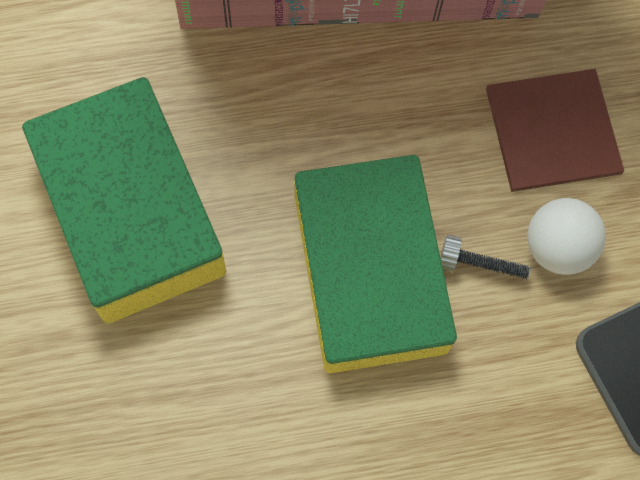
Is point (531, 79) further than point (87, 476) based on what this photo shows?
Yes

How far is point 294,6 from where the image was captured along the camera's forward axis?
604mm

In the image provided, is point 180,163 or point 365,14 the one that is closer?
point 180,163

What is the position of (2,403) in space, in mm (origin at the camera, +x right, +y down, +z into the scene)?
(-161, 83, 555)

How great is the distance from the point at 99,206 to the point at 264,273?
0.308 feet

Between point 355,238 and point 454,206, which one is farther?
point 454,206

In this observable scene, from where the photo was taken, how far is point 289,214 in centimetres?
59.0

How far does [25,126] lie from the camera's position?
1.833 ft

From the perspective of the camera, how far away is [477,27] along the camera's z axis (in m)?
0.628

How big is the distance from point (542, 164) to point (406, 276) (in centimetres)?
11.0

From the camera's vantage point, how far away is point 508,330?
573mm

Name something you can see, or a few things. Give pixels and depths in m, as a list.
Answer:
- sponge (124,200): 0.548 m
- ball (566,236): 0.549 m

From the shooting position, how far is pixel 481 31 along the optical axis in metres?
0.627

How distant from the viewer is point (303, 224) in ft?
1.824

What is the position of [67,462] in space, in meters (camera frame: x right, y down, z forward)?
(-0.126, 0.111, 0.546)

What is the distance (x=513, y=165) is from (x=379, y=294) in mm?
114

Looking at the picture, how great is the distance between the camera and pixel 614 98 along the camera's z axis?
0.616 m

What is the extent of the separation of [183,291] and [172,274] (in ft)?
0.113
